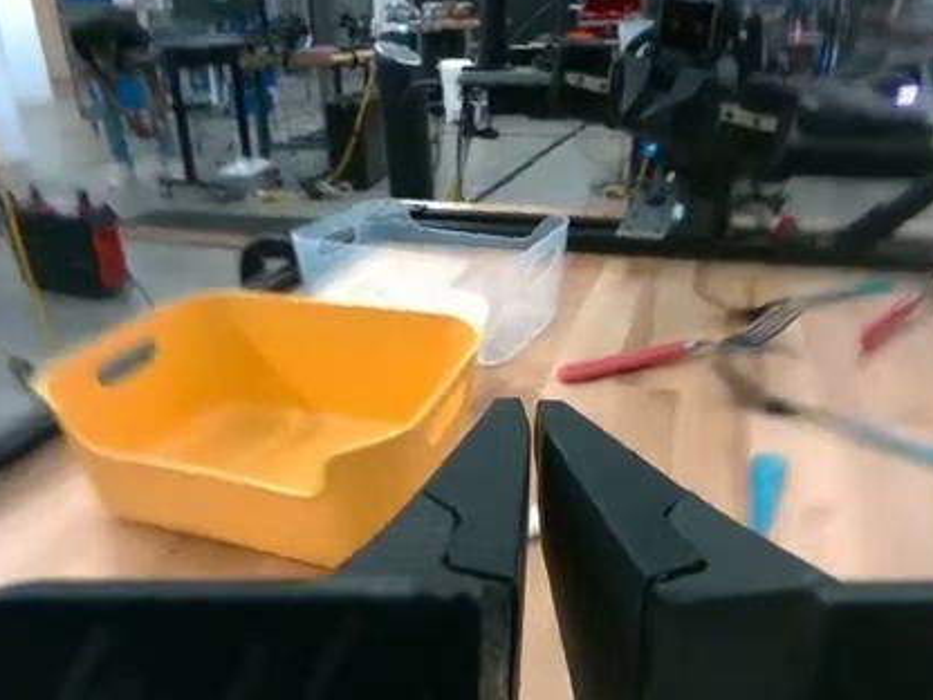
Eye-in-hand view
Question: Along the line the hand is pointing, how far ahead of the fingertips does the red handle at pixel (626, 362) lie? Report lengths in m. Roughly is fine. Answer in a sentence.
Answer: Counting only the direction the gripper points, the red handle at pixel (626, 362) is ahead of the jaw tips by 0.37 m.

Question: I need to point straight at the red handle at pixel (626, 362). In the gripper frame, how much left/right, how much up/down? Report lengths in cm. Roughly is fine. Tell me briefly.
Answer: Shift 10 cm to the right and 16 cm down.

